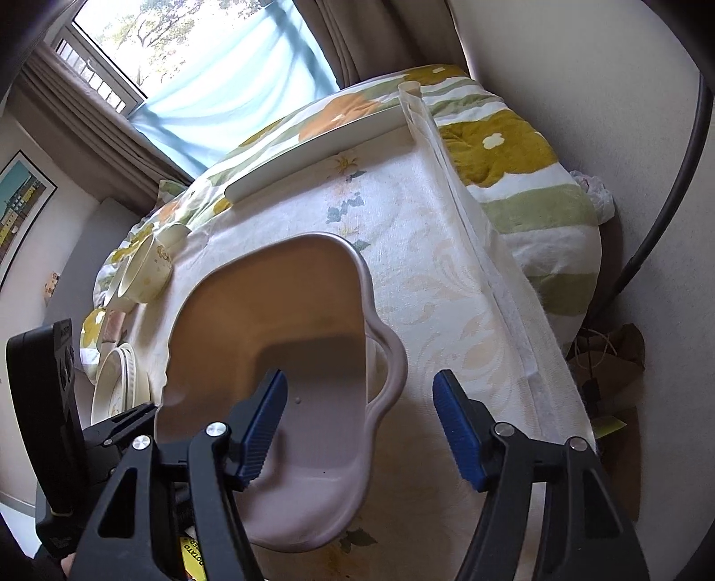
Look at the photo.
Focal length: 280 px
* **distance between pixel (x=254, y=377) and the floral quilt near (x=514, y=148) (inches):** 19.7
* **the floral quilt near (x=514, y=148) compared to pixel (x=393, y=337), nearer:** pixel (x=393, y=337)
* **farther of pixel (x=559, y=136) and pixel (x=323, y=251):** pixel (x=559, y=136)
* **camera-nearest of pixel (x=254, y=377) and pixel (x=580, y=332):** pixel (x=254, y=377)
